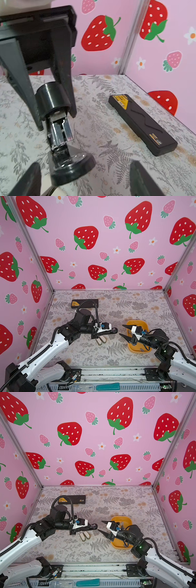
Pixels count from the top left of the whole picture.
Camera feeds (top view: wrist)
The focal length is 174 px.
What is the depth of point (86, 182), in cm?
36.7
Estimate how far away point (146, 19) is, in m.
0.846
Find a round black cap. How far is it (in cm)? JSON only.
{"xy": [72, 168], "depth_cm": 12.5}
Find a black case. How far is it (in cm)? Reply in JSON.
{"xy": [143, 124], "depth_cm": 54.4}
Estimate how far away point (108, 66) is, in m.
0.947
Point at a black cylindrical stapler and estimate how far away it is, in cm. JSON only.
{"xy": [52, 97], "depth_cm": 14.4}
